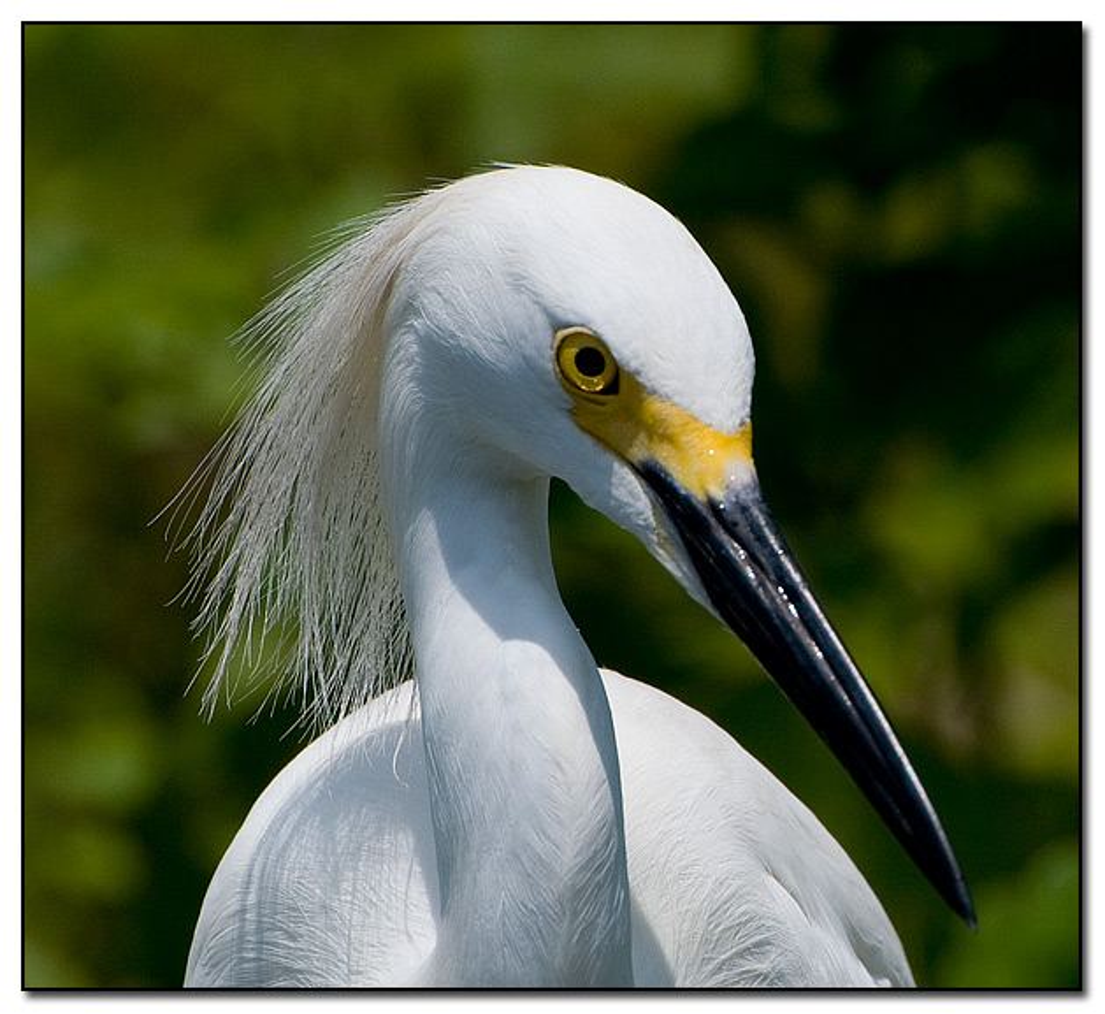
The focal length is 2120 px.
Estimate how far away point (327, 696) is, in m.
0.37
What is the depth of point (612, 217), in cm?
29.9
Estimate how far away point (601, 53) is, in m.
0.47
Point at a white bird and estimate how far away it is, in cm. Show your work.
Location: (503, 666)
Edge pixels: (440, 188), (601, 983)
Size in the image = √((601 - 440)² + (983 - 188)²) = 811 px
True size ≈ 12.5 cm
Distance = focal length · true size / size in the image = 2120 · 12.5 / 811 = 32.7 cm
